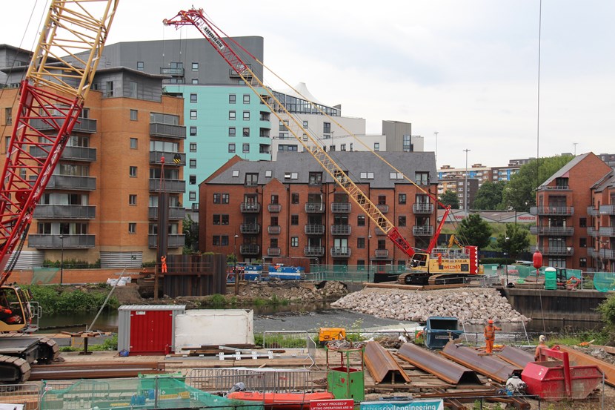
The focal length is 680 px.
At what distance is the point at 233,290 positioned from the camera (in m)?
59.3

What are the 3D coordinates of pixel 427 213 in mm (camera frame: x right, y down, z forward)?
(12815, 946, 72062)

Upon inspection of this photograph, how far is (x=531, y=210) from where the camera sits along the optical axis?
7381 centimetres

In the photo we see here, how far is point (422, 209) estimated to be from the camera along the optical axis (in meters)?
72.0

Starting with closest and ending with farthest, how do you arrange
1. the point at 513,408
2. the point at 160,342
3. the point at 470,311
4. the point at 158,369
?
the point at 513,408
the point at 158,369
the point at 160,342
the point at 470,311

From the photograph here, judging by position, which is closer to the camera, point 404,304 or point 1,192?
point 1,192

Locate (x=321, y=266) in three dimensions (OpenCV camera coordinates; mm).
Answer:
(1420, 6046, 66562)

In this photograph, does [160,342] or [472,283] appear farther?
[472,283]

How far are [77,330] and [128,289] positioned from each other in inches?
489

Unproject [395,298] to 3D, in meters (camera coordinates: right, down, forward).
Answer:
(7.27, 7.73, 56.09)

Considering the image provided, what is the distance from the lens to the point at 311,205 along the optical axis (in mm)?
73062

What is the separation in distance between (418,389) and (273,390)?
4598 mm

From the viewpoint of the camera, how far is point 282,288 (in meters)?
61.2

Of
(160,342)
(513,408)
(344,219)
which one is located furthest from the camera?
(344,219)

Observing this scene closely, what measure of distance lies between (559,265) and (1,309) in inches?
2434

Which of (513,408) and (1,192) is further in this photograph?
(1,192)

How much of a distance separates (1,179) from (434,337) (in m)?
19.2

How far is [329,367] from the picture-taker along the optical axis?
2295cm

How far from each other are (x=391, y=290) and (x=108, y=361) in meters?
36.3

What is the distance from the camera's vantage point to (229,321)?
27.8m

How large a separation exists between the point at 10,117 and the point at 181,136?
14.9 metres

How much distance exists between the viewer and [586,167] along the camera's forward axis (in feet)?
242

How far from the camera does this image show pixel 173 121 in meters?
63.7
